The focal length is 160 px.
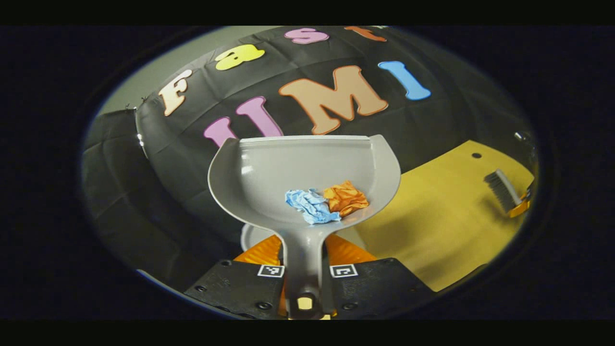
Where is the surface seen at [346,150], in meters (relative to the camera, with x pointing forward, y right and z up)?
(0.176, 0.047, 0.032)

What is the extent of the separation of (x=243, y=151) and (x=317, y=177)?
100mm

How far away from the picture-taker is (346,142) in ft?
0.58

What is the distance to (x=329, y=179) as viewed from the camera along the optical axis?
165mm

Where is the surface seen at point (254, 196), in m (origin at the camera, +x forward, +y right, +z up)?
(0.159, -0.058, -0.027)

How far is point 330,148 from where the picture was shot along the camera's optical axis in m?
0.18

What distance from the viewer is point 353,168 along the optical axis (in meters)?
0.17

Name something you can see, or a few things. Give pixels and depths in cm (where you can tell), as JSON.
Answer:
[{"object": "crumpled blue paper ball", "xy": [310, 205]}, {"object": "crumpled orange paper ball", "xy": [345, 197]}, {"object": "grey plastic dustpan", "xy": [269, 168], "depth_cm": 17.1}]

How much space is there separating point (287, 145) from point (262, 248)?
0.13 meters

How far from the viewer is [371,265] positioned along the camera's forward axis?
6.4 cm

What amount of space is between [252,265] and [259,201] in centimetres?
9.6

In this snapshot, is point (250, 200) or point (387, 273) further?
point (250, 200)

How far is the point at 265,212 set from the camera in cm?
15.1

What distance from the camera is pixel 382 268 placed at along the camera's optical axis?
5.9 centimetres

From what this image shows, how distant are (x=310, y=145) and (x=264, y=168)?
6.3 cm

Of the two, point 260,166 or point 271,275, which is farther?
point 260,166

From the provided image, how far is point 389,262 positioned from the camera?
0.06 meters
